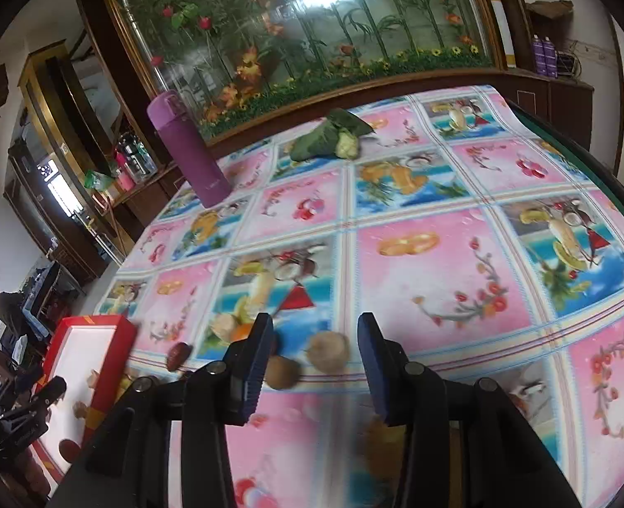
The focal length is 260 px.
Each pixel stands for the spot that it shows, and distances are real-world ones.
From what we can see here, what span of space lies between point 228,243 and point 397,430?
0.279 m

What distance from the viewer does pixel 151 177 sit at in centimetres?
134.3

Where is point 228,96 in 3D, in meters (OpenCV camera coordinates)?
(-0.432, -0.811, 1.089)

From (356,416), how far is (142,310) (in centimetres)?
30.5

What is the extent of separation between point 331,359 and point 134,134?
77.68 inches

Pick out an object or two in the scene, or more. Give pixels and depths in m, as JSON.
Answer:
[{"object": "tall purple flask", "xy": [188, 148], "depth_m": 0.361}, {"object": "flowered tablecloth", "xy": [441, 264], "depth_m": 0.179}, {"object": "red-rimmed white tray", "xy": [122, 327], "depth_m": 0.235}, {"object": "leafy green vegetable", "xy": [333, 138], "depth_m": 0.351}, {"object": "tan round fruit", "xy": [328, 350], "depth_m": 0.150}]

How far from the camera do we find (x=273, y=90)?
3.639 feet

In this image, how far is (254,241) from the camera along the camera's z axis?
29.4 centimetres

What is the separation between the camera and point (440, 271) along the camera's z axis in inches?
6.89

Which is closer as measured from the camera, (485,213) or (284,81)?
(485,213)

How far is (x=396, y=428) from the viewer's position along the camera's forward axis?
0.368 feet

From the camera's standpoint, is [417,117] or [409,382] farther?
[417,117]

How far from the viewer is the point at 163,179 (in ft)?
4.245

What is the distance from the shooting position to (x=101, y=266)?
2804mm

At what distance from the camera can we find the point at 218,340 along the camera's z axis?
206 mm

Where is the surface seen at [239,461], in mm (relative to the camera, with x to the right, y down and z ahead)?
(-48, 136, 121)

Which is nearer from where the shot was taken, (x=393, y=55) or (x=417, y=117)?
(x=417, y=117)

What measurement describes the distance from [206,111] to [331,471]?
61.02 inches
